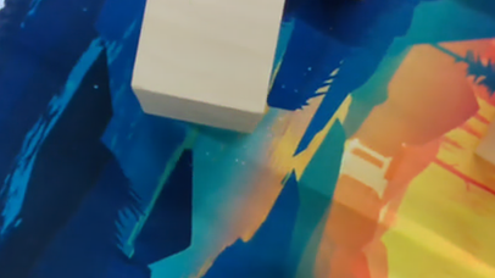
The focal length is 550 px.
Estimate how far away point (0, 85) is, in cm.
29.8
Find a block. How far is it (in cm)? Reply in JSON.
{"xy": [211, 17], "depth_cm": 24.8}
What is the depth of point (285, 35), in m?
0.310
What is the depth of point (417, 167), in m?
0.314
